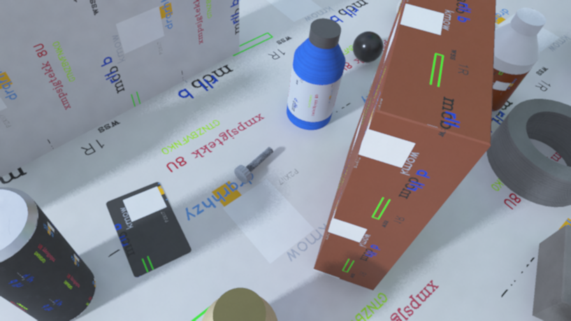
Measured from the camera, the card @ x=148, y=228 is 39.4 cm away.
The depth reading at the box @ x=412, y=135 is 21.2 cm.
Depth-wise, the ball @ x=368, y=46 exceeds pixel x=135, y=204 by 12.1 cm.
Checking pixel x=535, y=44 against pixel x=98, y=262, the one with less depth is pixel x=98, y=262.
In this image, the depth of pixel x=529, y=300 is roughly 38.7 cm.
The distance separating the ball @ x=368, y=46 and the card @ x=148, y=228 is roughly 34.1 cm.
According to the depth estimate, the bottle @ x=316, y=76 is 41.4 cm from the camera.
